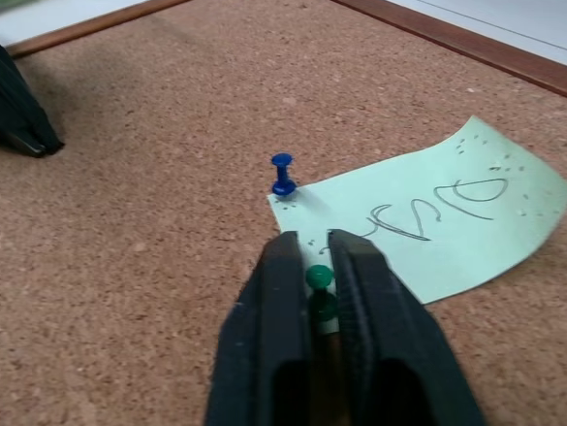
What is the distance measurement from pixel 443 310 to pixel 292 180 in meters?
0.058

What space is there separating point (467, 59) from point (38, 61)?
22.9 cm

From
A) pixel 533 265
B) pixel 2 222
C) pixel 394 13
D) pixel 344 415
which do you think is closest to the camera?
pixel 344 415

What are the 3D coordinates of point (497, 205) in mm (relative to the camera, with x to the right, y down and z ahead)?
(66, -2, 117)

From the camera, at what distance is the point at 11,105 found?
0.143 m

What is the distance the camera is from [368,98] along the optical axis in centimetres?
16.0

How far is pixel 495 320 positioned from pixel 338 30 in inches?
6.64

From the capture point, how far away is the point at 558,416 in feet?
0.263

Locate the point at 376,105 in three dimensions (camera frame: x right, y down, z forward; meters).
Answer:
(0.038, -0.044, 0.157)

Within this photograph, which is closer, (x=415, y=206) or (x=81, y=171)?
(x=415, y=206)

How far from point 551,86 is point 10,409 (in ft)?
0.691

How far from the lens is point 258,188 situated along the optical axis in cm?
13.0

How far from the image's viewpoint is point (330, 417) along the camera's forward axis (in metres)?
0.081

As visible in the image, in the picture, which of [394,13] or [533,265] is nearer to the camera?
[533,265]

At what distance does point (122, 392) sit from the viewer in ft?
0.290

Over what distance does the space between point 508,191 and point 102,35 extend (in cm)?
23.5

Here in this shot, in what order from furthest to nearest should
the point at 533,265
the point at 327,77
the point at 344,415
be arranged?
the point at 327,77
the point at 533,265
the point at 344,415

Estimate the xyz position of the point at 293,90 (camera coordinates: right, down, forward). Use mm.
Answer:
(4, -54, 169)

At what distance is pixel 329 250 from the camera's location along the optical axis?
10.3cm

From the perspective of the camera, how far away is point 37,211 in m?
0.130

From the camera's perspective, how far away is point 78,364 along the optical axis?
9.3 cm

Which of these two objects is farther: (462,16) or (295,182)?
(462,16)

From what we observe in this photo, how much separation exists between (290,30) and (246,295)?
0.591 ft
